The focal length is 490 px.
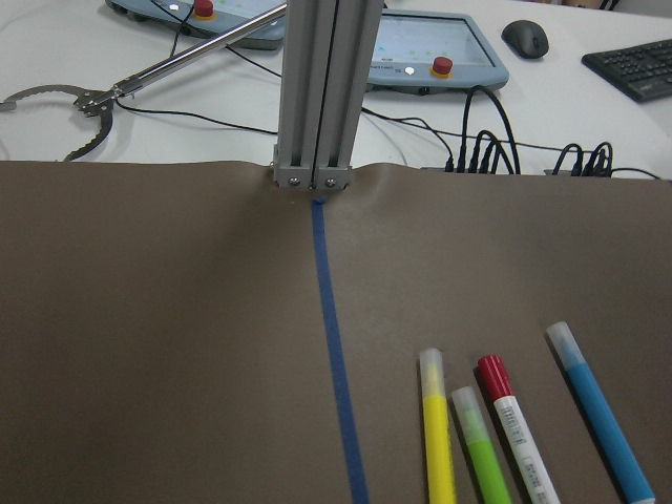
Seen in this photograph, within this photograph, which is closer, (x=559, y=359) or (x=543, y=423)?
(x=543, y=423)

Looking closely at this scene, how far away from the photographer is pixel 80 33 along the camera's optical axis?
0.73 metres

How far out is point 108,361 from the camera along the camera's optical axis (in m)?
0.34

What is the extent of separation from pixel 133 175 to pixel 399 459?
322 mm

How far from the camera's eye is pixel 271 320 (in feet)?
1.20

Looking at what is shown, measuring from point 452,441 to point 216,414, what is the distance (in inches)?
6.19

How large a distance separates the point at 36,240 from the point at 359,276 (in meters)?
0.26

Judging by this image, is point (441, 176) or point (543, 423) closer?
point (543, 423)

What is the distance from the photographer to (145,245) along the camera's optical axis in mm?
393

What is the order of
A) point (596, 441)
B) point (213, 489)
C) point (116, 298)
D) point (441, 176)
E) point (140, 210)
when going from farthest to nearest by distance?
1. point (441, 176)
2. point (140, 210)
3. point (116, 298)
4. point (596, 441)
5. point (213, 489)

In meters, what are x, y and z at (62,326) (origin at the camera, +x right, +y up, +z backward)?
(-0.195, -0.051, -0.348)

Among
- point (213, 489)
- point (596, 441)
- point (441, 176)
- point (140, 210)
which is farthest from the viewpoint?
point (441, 176)

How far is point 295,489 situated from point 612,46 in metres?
0.88

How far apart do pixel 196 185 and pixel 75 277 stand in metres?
0.13

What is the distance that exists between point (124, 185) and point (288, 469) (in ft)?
0.91

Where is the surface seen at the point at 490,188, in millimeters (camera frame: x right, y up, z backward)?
(147, 62, -464)

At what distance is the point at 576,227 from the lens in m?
0.45

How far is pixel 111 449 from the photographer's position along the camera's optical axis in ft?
1.00

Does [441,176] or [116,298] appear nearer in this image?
[116,298]

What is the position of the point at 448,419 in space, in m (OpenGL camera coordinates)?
(0.077, -0.113, -0.331)

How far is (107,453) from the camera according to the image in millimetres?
303

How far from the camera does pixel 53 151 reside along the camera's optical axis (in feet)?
1.92

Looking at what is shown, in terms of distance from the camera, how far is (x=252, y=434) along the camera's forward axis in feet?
1.04
